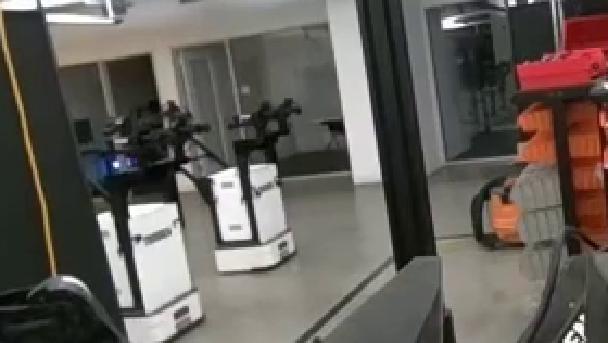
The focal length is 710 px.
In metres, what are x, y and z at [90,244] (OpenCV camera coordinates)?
(-0.684, 0.239, 2.494)

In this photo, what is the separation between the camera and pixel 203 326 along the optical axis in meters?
4.31

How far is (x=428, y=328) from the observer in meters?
0.08

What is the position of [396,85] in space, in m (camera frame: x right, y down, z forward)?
(0.089, -0.081, 0.662)

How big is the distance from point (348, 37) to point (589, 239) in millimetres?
3379

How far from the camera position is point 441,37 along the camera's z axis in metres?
5.53

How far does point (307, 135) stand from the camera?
224.30 inches

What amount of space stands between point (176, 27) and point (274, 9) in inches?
30.31

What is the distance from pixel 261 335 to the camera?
399.1cm

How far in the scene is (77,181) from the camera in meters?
2.48

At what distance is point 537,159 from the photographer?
2706 millimetres

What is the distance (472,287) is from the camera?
3965mm

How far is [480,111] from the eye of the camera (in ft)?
17.75

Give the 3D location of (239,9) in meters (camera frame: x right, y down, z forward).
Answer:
(-0.468, -1.260, 5.657)

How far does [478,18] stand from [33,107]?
3832 mm

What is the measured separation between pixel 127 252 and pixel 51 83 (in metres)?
1.68
